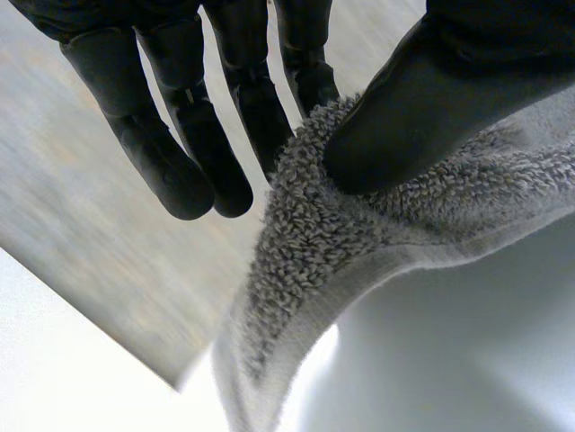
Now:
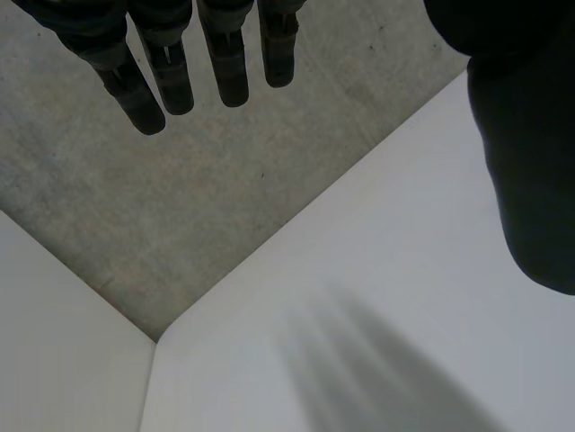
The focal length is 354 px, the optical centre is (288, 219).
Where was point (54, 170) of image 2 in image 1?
[70, 220]
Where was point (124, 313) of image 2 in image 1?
[145, 361]
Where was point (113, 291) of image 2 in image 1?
[133, 338]
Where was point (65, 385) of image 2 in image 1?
out of view
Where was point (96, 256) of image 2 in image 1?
[114, 304]
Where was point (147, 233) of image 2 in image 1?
[164, 277]
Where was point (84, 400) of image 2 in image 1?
out of view
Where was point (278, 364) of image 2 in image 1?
out of view
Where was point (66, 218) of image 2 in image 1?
[84, 267]
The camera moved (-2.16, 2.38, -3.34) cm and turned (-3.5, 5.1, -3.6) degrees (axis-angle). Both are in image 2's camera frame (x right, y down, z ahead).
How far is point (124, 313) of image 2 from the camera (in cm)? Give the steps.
Same point in image 1: (145, 361)
Lens distortion: small
Corrected for the turn = (145, 361) rotated by (3.5, -5.1, 3.6) degrees = (102, 331)
Parallax in x = 102 - 124 = -22 px
Pixels from centre = 102 - 288 = -186 px
Depth = (focal length × move right - pixels from centre × move ahead) / parallax = (354 × (-2.16) - (-186) × (-3.34)) / (-22) = (-764.64 - 621.24) / (-22) = -1385.88 / (-22) = 63.0 cm
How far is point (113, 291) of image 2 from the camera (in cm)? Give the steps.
Same point in image 1: (133, 338)
Lens distortion: small
Corrected for the turn = (133, 338) rotated by (3.5, -5.1, 3.6) degrees = (90, 308)
Parallax in x = 90 - 113 = -23 px
Pixels from centre = 90 - 288 = -198 px
Depth = (focal length × move right - pixels from centre × move ahead) / parallax = (354 × (-2.16) - (-198) × (-3.34)) / (-23) = (-764.64 - 661.32) / (-23) = -1425.96 / (-23) = 62.0 cm
